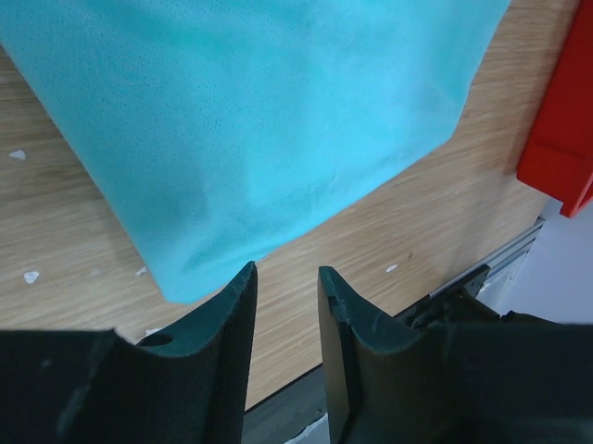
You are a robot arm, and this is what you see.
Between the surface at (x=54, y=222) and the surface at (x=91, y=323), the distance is six centimetres.
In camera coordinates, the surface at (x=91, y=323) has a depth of eighteen centimetres.
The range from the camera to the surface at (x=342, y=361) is eight centimetres.
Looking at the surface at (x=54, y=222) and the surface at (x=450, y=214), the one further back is the surface at (x=450, y=214).
